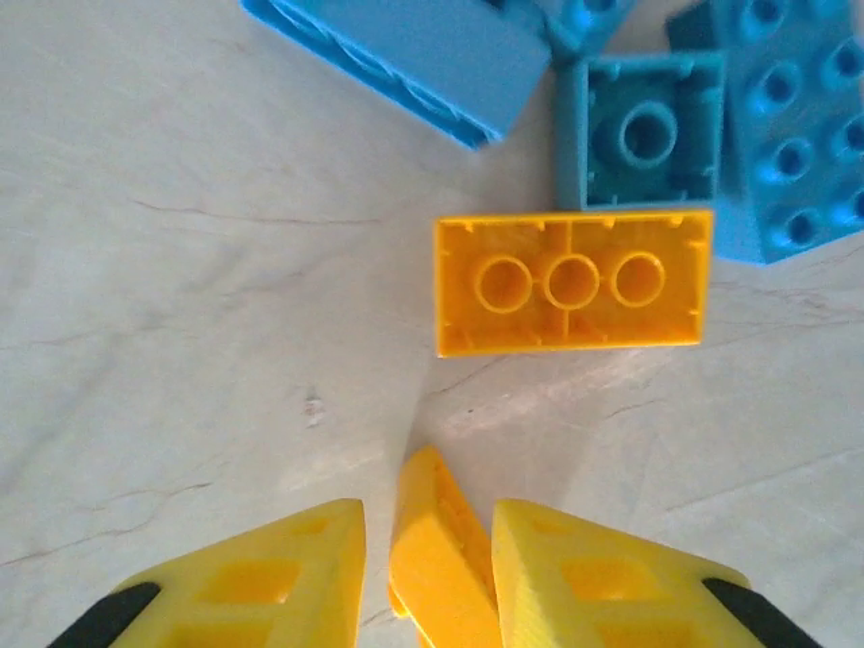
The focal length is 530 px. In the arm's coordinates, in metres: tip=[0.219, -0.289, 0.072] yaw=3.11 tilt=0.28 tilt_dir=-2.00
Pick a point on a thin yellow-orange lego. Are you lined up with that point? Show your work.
Thin yellow-orange lego: pixel (439, 574)
Spot straight below the gripper: (404, 411)
Error right in the image ≈ 0.005 m
Error up in the image ≈ -0.028 m
Image right, in the arm's axes = (cos(yaw), sin(yaw)) = (cos(3.11), sin(3.11)) = (-1.000, 0.032)
Image up, in the arm's axes = (-sin(yaw), cos(yaw)) = (-0.032, -1.000)
Move = error right × image right + error up × image up = 0.005 × (-1.000, 0.032) + (-0.028) × (-0.032, -1.000) = (-0.004, 0.028) m
Target = tip + move = (0.219, -0.289) + (-0.004, 0.028) = (0.215, -0.261) m
Length of the move = √((-0.004)² + 0.028²) = 0.028 m
Lined up (within 0.02 m)? 0.028 ≥ 0.02, so no
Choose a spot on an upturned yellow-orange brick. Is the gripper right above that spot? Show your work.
Upturned yellow-orange brick: pixel (574, 282)
Spot straight below the gripper: (404, 411)
Error right in the image ≈ 0.039 m
Error up in the image ≈ 0.038 m
Image right, in the arm's axes = (cos(yaw), sin(yaw)) = (cos(3.11), sin(3.11)) = (-1.000, 0.032)
Image up, in the arm's axes = (-sin(yaw), cos(yaw)) = (-0.032, -1.000)
Move = error right × image right + error up × image up = 0.039 × (-1.000, 0.032) + 0.038 × (-0.032, -1.000) = (-0.040, -0.037) m
Target = tip + move = (0.219, -0.289) + (-0.040, -0.037) = (0.179, -0.326) m
Length of the move = √((-0.040)² + (-0.037)²) = 0.054 m
Lined up (within 0.02 m)? 0.054 ≥ 0.02, so no
